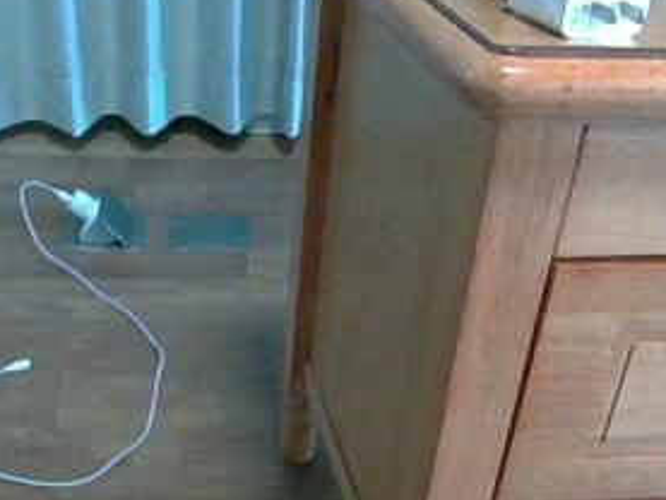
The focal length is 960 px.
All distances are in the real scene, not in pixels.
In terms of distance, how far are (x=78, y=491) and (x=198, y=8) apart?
1.003 meters

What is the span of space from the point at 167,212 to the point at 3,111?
40.6 cm

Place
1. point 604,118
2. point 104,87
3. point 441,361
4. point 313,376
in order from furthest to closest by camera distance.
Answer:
point 104,87 > point 313,376 > point 441,361 > point 604,118

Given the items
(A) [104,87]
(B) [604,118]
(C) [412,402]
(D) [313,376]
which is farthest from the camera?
(A) [104,87]

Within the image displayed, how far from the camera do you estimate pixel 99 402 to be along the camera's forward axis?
103.4 centimetres

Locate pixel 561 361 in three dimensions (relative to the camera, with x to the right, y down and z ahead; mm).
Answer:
(111, 56, 480)

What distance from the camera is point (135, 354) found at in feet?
3.695

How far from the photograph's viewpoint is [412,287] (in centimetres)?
53.9

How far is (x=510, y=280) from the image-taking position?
17.65 inches

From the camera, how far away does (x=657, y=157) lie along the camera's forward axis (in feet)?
1.428

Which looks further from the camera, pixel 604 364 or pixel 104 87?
pixel 104 87

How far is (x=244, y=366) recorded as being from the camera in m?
1.123

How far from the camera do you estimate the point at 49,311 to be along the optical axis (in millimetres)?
1205

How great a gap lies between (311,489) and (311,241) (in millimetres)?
262

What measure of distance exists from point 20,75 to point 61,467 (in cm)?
93.3

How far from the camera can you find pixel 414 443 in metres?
0.516

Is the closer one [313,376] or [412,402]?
[412,402]

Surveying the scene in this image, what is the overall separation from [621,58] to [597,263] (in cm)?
9.8

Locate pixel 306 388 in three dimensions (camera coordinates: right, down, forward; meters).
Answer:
(-0.026, 0.132, 0.910)

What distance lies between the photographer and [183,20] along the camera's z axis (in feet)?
5.497

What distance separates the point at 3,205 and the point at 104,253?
0.245m

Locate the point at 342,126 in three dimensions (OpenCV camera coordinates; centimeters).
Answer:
(0.5, -8.8, 72.1)

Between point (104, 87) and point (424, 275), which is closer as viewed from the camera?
point (424, 275)
